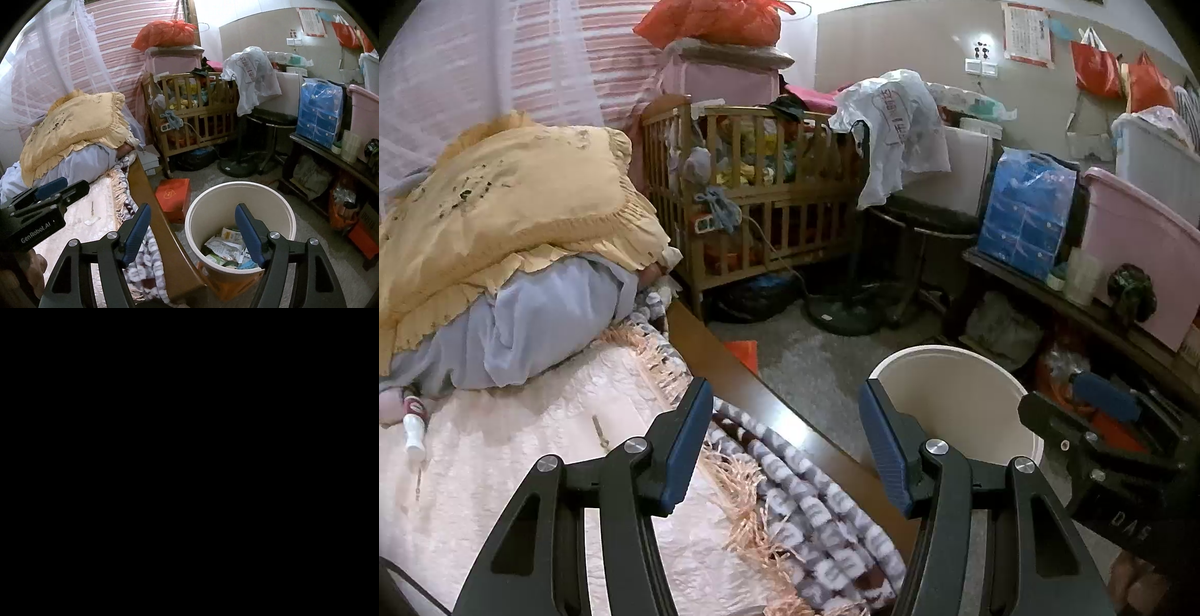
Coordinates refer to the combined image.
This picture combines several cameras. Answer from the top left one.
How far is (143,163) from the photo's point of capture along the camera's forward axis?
3.792 feet

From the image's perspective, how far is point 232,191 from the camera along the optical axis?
41.4 cm

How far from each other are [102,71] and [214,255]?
42.81 inches

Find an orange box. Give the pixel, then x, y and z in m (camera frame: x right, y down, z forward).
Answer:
(174, 199), at (-0.099, 0.192, 0.875)

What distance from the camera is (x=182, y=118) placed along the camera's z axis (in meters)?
1.062

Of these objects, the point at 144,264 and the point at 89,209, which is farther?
the point at 89,209

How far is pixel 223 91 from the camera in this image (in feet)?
3.585

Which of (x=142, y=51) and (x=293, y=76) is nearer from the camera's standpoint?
(x=293, y=76)

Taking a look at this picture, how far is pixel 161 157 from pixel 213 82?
77.3 cm

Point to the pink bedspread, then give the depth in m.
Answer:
(78, 237), 0.281 m

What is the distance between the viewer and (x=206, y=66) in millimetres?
1244

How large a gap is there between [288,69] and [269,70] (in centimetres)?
25.3

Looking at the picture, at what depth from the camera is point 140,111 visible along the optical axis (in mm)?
1430

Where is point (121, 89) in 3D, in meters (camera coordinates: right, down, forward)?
(-0.754, -0.853, 1.298)

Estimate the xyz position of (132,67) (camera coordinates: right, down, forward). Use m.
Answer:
(-0.641, -1.107, 1.240)

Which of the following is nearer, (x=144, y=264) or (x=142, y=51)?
(x=144, y=264)

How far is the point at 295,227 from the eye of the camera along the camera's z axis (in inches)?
9.67

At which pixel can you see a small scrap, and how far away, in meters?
[91, 219], 0.336 meters

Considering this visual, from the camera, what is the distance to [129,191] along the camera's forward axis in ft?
1.418

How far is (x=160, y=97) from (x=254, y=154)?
38.54 inches

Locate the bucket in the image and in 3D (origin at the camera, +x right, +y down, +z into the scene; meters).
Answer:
(239, 190), at (0.144, 0.065, 0.410)
